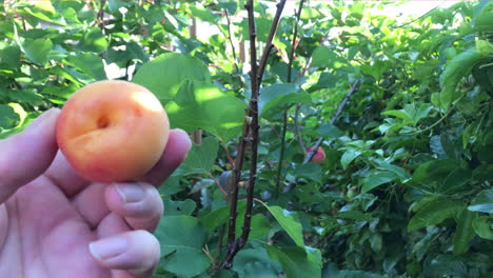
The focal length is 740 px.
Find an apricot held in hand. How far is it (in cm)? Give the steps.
Pixel: (113, 131)
Endpoints: (57, 135), (169, 126)
Span in the image = √((169 − 57)² + (135 − 126)²) = 112 px
Physical span ≈ 5.4 cm
Depth = focal length × physical span ÷ span in the image = 740 × 5.4 ÷ 112 = 35.7 cm
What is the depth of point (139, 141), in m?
0.353
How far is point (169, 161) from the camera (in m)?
0.373
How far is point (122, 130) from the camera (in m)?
0.353
